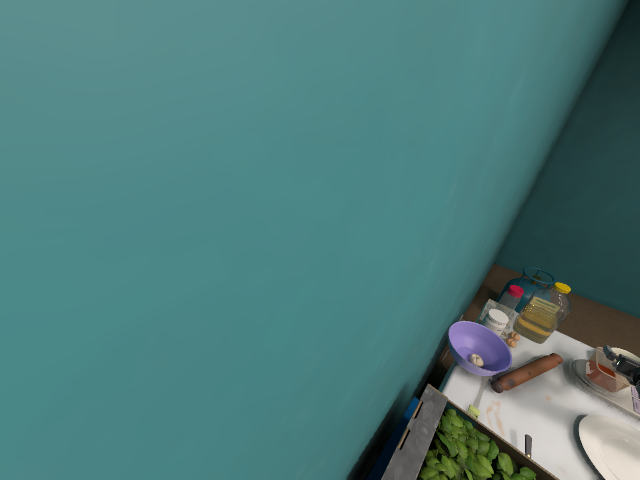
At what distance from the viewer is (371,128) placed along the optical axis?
0.09 metres

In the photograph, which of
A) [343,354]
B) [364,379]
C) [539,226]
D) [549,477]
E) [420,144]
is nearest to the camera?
[420,144]

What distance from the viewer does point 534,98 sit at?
34.4 centimetres

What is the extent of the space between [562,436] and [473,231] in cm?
93.5

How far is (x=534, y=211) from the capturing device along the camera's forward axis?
2.41 m

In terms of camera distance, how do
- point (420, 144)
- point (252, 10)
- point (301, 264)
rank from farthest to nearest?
point (420, 144) → point (301, 264) → point (252, 10)

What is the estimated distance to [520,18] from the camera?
167 mm

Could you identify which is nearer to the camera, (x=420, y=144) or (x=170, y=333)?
(x=170, y=333)

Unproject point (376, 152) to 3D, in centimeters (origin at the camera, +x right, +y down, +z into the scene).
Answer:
(2.5, -3.9, 10.1)

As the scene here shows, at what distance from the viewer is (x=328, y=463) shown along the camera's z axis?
289 millimetres

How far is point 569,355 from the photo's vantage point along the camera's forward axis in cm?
100.5

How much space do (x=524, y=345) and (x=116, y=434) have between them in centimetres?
147.1

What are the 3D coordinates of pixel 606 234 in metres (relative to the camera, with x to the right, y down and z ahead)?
(2.679, -0.051, 2.114)

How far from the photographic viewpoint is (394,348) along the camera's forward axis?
31.0cm

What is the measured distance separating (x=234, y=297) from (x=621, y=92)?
10.361 ft

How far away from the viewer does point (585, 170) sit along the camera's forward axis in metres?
2.05

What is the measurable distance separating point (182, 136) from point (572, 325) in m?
3.26

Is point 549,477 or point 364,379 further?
point 549,477

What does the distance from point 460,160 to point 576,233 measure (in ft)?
10.46

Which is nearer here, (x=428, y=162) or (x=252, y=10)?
(x=252, y=10)

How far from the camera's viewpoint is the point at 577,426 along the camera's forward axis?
79.1 centimetres

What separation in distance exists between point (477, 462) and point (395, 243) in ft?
1.92

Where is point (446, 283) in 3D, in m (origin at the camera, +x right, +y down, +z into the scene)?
(0.243, 0.084, 0.434)
